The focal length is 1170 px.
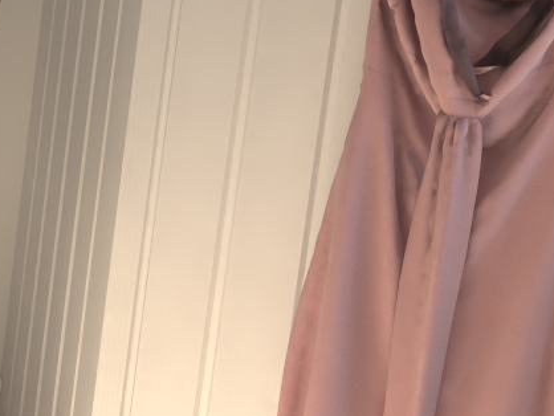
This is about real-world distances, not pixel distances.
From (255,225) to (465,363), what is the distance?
0.29m

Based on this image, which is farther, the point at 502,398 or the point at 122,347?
the point at 122,347

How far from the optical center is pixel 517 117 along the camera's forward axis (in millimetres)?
1229

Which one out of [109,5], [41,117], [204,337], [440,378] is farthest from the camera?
[41,117]

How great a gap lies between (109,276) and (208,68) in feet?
0.97

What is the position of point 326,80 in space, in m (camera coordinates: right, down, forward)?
(0.06, -0.15, 1.33)

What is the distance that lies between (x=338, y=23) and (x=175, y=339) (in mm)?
436

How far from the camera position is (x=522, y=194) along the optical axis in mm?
1240

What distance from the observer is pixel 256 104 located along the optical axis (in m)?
1.36

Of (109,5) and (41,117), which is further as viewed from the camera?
(41,117)

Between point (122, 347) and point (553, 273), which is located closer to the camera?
point (553, 273)

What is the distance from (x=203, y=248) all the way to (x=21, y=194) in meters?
0.70

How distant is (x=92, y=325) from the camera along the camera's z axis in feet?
5.02

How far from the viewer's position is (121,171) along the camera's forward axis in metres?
1.44

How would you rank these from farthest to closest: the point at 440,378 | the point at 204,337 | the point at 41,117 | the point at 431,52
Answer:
the point at 41,117, the point at 204,337, the point at 440,378, the point at 431,52

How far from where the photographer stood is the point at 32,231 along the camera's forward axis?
6.28 feet

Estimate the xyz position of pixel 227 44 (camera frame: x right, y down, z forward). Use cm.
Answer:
(-6, -19, 137)

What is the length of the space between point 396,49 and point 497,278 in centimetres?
27

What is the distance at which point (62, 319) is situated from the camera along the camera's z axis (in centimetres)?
168

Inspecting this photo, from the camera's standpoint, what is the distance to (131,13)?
144cm

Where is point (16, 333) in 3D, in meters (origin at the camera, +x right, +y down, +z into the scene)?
(-0.44, 0.21, 1.98)

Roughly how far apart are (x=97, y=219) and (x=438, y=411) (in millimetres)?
517

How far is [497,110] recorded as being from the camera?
4.02 ft
